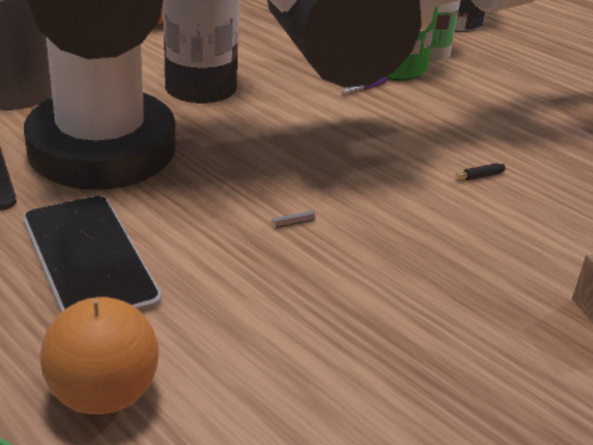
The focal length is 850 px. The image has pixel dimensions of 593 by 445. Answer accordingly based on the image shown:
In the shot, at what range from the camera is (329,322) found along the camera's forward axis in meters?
0.61

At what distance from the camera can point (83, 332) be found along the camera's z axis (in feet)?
1.61

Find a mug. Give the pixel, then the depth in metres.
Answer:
[2, 41], 0.783 metres

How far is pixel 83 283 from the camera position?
610 millimetres

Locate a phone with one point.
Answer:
(90, 253)

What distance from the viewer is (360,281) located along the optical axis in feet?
2.12

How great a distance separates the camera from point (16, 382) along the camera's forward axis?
21.27 inches

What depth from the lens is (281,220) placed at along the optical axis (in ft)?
2.27
